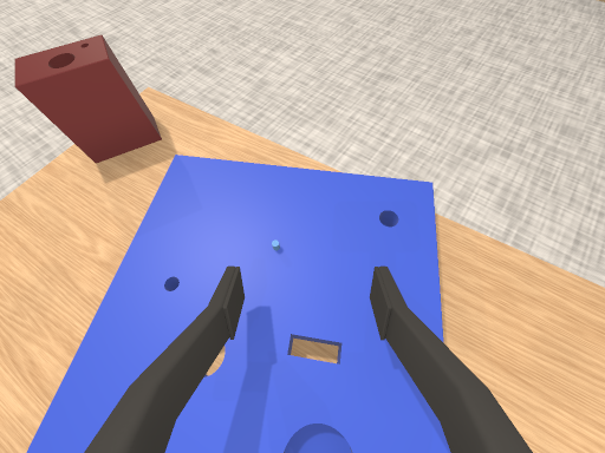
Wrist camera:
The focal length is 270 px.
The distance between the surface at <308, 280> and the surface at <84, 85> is 221 mm.
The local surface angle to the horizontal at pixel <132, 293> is 0 degrees.
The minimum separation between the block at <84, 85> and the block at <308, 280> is 53 mm.
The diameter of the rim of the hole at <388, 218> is 14 mm.
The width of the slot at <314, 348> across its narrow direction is 11 mm.
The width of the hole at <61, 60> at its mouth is 19 mm.
